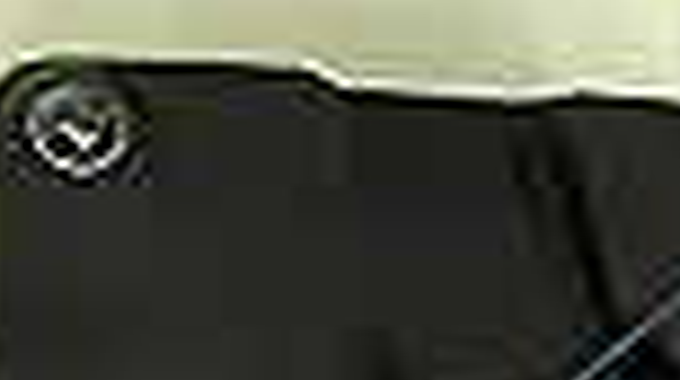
The spot at pixel x=569, y=75 lies at roughly 102.1 cm from the camera.
The spot at pixel x=331, y=128 lies at roughly 53.8 cm from the camera.
The spot at pixel x=640, y=340 lies at roughly 56.1 cm from the camera.
The spot at pixel x=48, y=375 lies at roughly 43.9 cm from the camera.
The spot at pixel x=287, y=30 lies at roughly 89.7 cm from the camera.
The spot at pixel x=189, y=234 lies at roughly 48.6 cm from the camera.
The spot at pixel x=13, y=190 appears at a camera distance of 46.6 cm.
